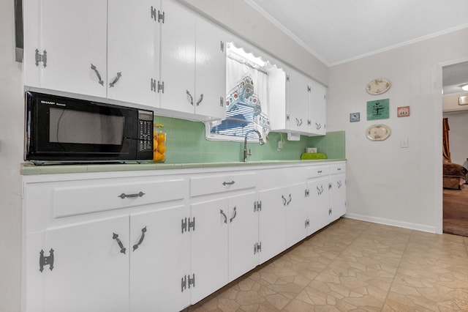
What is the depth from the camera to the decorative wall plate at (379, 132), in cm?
328.7
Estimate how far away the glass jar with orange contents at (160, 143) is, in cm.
157.9
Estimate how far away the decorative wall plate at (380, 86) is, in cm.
328.7
